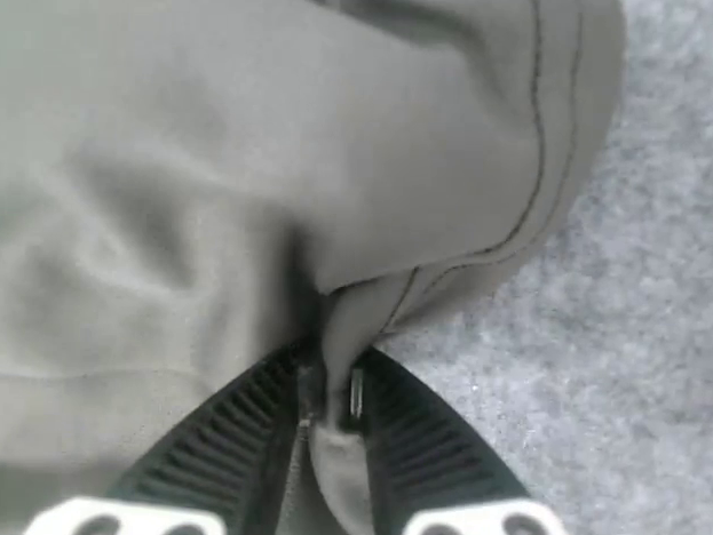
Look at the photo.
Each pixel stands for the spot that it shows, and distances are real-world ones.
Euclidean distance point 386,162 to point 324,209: 0.6 in.
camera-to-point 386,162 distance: 4.0 in.
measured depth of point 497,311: 4.7 in.
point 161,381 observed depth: 4.9 in.
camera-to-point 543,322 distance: 4.7 in.
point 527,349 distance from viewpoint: 4.8 in.
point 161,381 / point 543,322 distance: 3.6 in.
